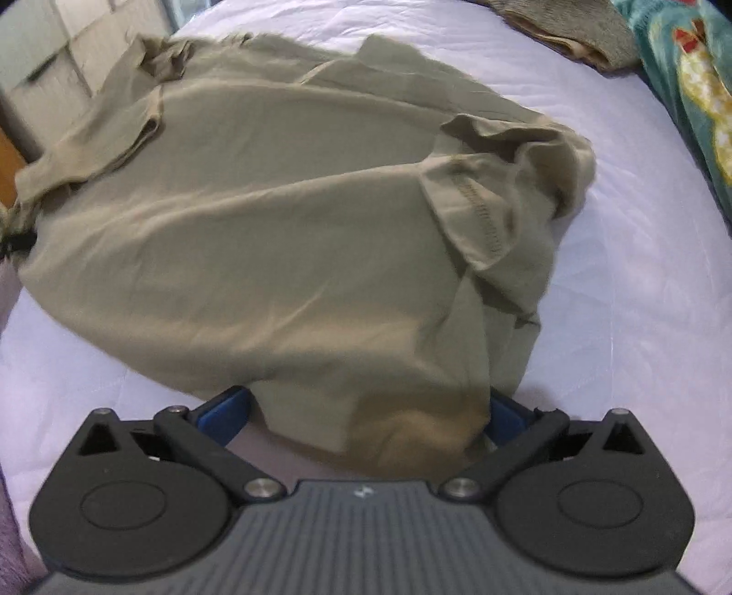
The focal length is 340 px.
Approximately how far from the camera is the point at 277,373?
13.4cm

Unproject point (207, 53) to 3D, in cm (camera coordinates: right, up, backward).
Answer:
(-16.8, 27.2, -26.6)

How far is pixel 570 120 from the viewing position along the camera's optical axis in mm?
254

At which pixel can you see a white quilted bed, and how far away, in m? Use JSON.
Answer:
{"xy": [641, 274], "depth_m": 0.191}

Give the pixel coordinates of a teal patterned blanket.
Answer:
(686, 82)

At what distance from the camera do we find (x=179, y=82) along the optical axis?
24.1cm

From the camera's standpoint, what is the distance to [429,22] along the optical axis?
0.33 metres

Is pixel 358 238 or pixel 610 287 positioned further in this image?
pixel 610 287

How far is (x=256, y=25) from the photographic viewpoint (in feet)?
1.12

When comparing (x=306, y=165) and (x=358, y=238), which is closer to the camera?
(x=358, y=238)

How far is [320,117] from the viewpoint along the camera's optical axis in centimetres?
20.4

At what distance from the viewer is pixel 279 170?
0.19 m

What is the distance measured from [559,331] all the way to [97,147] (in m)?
0.38

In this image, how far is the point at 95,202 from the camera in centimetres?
19.5

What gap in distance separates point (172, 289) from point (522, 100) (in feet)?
1.09

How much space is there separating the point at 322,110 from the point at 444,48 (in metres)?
0.22

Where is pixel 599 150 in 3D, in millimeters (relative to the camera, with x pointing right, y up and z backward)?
(220, 145, -239)

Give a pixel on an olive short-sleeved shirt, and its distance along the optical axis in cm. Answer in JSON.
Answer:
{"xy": [284, 228], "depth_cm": 15.2}

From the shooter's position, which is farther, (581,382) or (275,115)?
(275,115)
